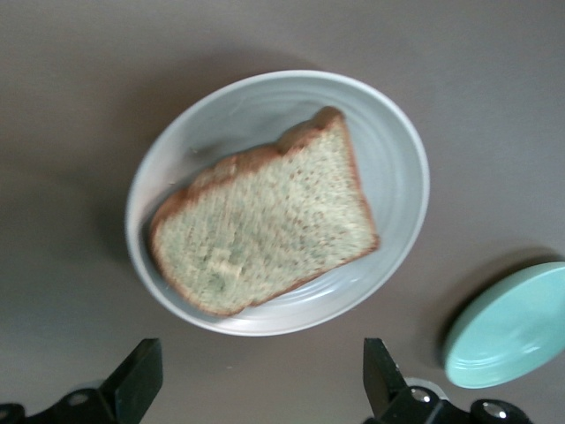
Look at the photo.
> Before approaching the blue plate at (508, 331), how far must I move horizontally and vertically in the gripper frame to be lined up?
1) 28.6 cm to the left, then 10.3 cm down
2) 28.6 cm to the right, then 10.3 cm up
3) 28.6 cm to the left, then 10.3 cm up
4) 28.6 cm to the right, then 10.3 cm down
4) 28.6 cm to the right, then 10.3 cm down
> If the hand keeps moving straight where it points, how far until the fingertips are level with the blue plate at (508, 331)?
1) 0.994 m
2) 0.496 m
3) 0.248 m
3) 0.248 m
